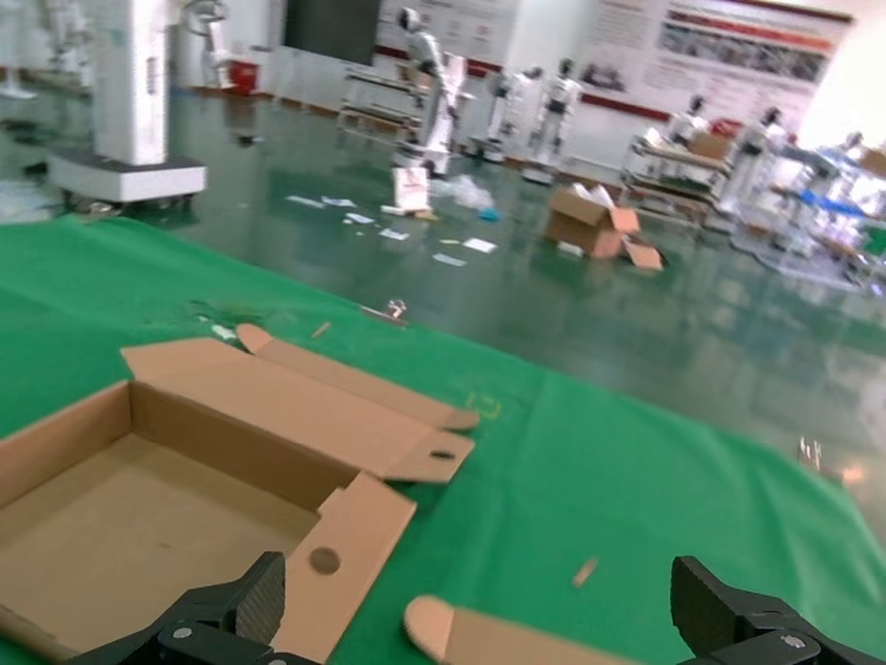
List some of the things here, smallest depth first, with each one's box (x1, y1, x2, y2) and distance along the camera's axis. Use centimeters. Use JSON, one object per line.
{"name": "brown cardboard piece", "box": [404, 596, 629, 665], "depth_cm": 36.1}
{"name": "open cardboard box", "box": [0, 327, 478, 662], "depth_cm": 41.7}
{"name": "white humanoid robot", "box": [48, 0, 222, 204], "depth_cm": 265.2}
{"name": "white paper sheet", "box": [464, 238, 497, 254], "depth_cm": 389.6}
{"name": "brown cardboard piece", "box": [545, 188, 640, 259], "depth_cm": 400.7}
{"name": "brown cardboard piece", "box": [624, 237, 663, 272], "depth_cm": 432.3}
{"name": "white humanoid robot", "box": [717, 108, 788, 216], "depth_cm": 526.4}
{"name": "white humanoid robot", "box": [395, 8, 467, 177], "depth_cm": 528.5}
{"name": "brown cardboard piece", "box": [688, 133, 732, 162], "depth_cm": 546.6}
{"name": "wall poster", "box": [579, 0, 851, 132], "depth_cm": 549.3}
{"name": "white humanoid robot", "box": [666, 96, 710, 148], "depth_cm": 553.4}
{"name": "white humanoid robot", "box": [522, 58, 583, 184], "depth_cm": 600.5}
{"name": "white humanoid robot", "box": [471, 66, 544, 163], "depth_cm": 627.2}

